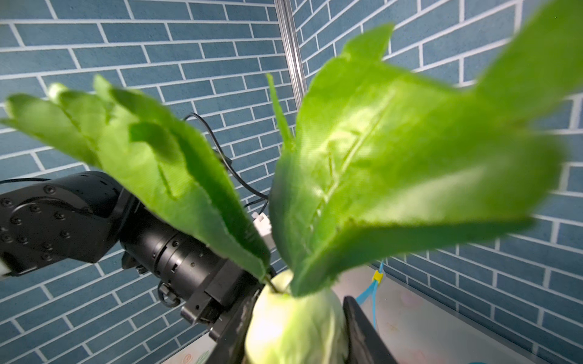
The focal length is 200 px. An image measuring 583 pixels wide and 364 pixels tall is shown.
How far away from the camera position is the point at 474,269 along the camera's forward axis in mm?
433

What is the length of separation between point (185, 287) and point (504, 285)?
1.809 feet

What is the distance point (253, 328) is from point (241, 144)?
0.609 m

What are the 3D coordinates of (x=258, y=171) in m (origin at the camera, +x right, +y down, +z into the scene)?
(-0.125, -0.058, 0.672)

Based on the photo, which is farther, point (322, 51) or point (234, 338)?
point (322, 51)

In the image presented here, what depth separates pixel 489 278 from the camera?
0.416 meters

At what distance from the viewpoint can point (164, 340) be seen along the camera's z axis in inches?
23.00

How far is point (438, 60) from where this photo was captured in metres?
0.363

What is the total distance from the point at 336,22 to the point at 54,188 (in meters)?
0.596

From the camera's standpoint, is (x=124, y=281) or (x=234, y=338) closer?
(x=234, y=338)

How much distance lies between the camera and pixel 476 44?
31.6 centimetres

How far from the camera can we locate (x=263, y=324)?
6.6 cm

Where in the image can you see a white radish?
[296,325]

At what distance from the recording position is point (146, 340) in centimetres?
56.0

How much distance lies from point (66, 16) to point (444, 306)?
1025 mm

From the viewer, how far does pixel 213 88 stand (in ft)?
1.858

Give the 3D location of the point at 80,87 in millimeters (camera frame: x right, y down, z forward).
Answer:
(-455, -203, 431)

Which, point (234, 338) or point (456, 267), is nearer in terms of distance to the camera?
point (234, 338)
